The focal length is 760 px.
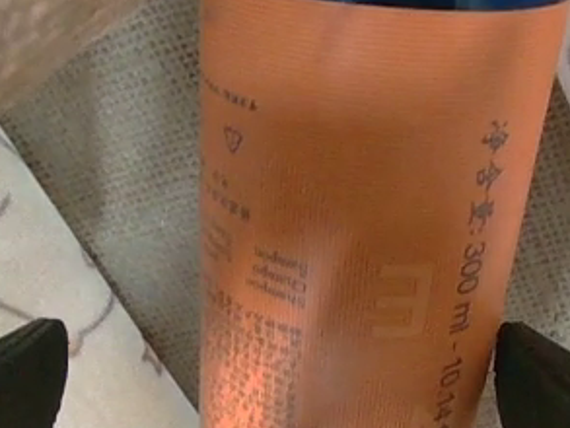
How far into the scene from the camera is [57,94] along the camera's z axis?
16.3cm

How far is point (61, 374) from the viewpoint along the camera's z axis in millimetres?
142

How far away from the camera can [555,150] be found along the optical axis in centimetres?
15.3

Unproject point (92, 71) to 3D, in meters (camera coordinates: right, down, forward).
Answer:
(-0.040, -0.030, 0.160)

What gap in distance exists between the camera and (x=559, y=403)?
0.104m

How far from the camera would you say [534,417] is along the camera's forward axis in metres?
0.116

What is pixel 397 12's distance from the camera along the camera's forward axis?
0.097 metres

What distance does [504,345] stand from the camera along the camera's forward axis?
133 mm

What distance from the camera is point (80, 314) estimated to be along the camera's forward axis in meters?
0.187

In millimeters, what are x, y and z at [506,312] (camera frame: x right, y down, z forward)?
(51, 23, 173)

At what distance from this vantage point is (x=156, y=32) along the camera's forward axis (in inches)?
6.04

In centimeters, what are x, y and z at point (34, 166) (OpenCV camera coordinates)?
(-5.6, -1.1, 17.2)
